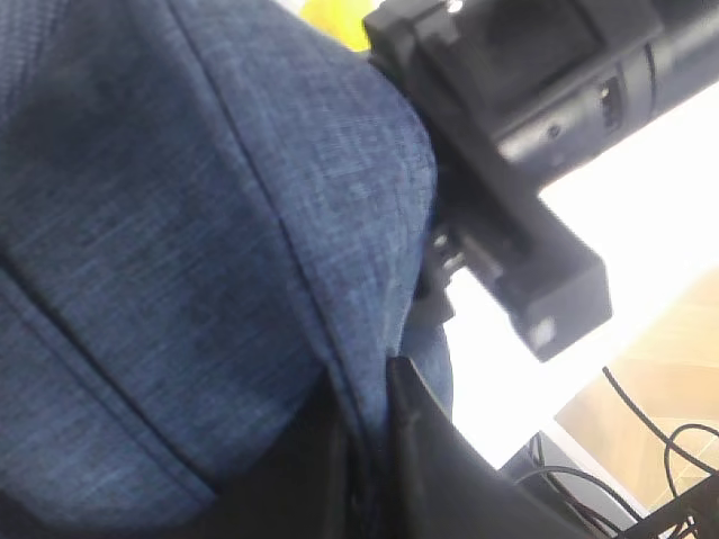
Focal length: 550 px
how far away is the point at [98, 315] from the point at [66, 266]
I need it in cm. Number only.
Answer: 0.9
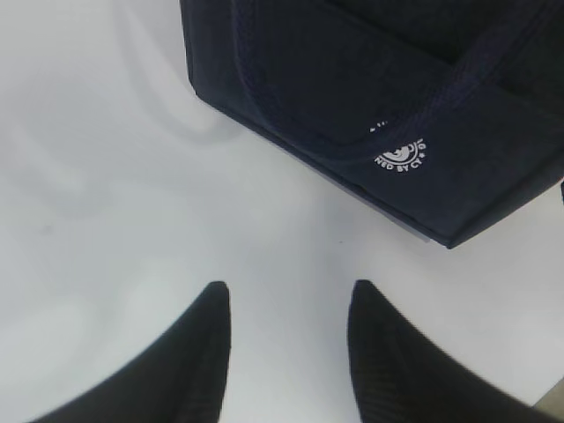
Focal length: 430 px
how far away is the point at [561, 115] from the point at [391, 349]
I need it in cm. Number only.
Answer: 13.9
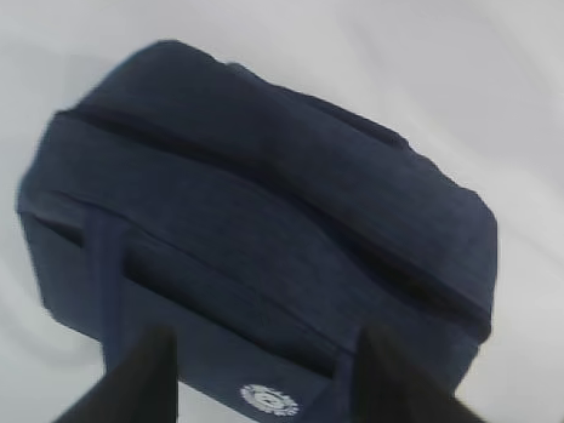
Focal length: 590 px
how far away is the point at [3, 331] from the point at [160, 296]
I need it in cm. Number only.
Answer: 18.0
